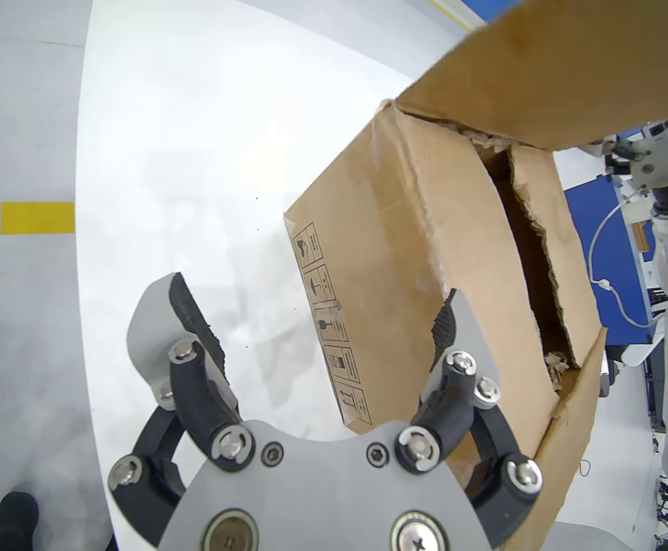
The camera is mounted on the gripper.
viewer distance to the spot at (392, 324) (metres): 0.18
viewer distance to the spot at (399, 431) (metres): 0.06
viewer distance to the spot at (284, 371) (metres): 0.24
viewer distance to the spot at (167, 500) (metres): 0.06
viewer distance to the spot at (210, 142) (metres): 0.24
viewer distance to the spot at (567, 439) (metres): 0.18
